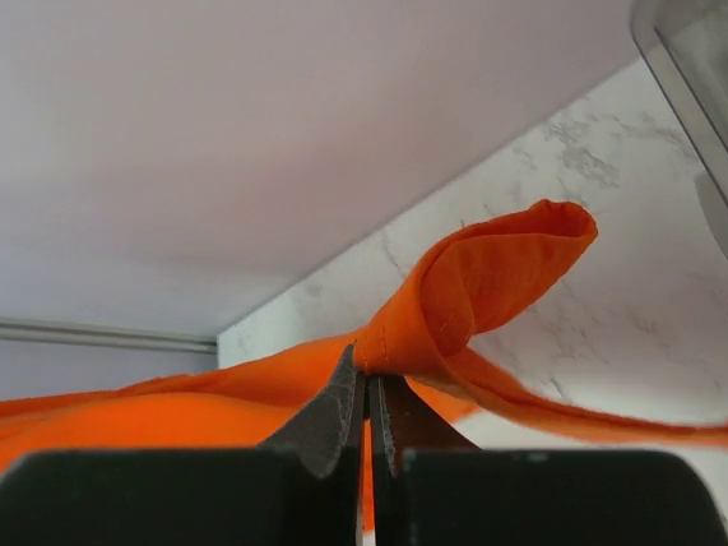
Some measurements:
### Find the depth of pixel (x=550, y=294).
48.7 centimetres, roughly.

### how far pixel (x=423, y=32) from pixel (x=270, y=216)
Looks like 30.7 centimetres.

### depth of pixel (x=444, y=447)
It's 7.5 centimetres away.

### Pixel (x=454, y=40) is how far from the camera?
About 41.2 centimetres from the camera.

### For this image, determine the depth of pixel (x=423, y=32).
40.2 centimetres from the camera.

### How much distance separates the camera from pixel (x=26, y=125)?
Its depth is about 43.4 centimetres.

